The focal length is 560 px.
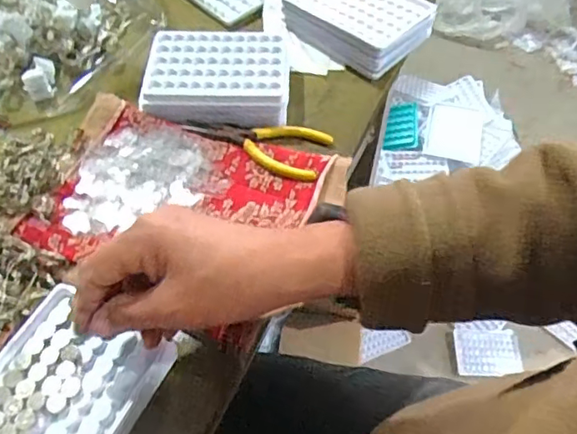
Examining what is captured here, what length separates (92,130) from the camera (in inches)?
18.48

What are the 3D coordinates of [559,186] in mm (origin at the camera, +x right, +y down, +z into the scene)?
(145, -16, 300)

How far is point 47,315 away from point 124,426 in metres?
0.090

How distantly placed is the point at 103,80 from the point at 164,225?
0.290 m

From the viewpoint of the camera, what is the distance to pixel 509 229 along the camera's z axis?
0.981 feet

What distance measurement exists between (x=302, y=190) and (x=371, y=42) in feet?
0.549

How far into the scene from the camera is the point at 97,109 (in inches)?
18.91

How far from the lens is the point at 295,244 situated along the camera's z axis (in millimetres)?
305

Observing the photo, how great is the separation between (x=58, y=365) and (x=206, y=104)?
9.55 inches

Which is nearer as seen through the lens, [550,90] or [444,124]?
[444,124]

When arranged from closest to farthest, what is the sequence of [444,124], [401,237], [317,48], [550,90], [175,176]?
[401,237]
[175,176]
[317,48]
[444,124]
[550,90]

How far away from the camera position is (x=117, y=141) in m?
0.465

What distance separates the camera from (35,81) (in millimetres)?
518

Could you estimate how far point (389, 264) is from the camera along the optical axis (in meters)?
0.296

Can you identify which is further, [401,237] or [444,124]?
[444,124]

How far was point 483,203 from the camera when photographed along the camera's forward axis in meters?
0.307

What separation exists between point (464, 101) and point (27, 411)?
35.59 inches

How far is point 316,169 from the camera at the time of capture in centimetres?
45.7

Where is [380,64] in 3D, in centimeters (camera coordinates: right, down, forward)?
(8.6, -14.3, 52.6)

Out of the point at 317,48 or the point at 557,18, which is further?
the point at 557,18

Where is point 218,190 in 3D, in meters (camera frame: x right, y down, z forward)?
(-0.056, -0.021, 0.449)

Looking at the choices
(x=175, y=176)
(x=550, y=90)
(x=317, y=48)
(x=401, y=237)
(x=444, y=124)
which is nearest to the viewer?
(x=401, y=237)

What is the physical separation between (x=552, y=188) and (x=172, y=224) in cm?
20.5
